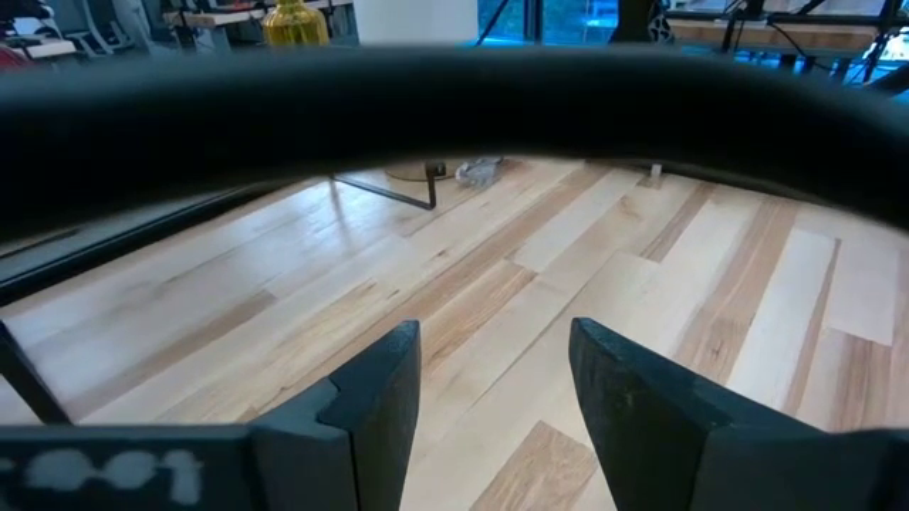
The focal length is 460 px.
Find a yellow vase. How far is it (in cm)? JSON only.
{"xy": [294, 26], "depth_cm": 44.0}
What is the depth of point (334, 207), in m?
0.590
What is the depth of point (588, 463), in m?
0.281
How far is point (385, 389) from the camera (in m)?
0.072
